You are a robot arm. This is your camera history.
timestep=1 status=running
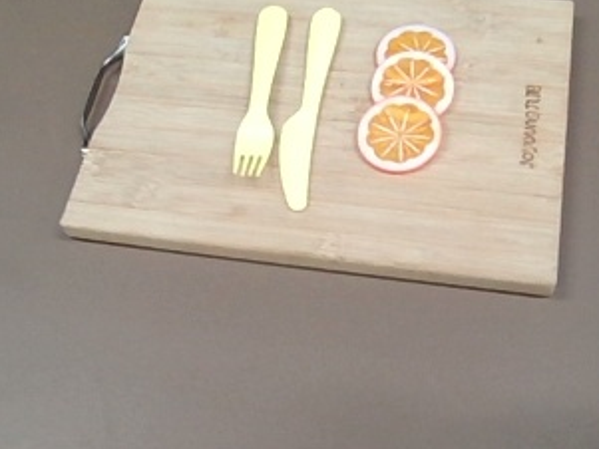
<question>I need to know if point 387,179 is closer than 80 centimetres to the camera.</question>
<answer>yep</answer>
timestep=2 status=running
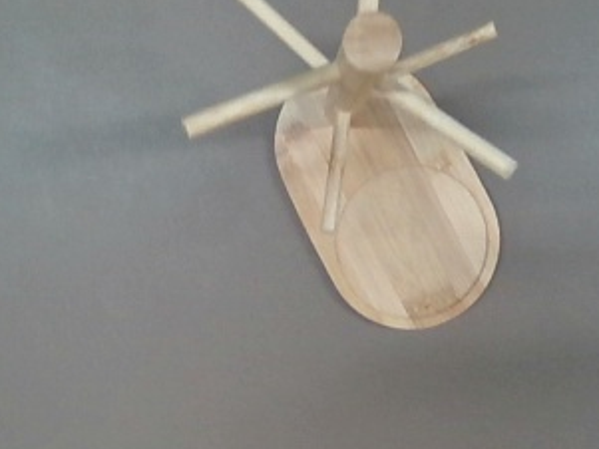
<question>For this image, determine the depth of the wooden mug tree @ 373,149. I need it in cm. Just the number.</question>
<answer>60.2</answer>
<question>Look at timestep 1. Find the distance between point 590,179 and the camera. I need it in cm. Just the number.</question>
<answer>51.7</answer>
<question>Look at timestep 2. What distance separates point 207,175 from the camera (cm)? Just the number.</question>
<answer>61.2</answer>
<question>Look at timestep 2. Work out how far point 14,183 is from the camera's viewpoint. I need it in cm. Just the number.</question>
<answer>61.2</answer>
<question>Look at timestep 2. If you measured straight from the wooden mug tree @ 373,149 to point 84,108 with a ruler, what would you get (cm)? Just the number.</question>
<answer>22.4</answer>
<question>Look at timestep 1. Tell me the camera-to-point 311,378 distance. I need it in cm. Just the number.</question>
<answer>46.7</answer>
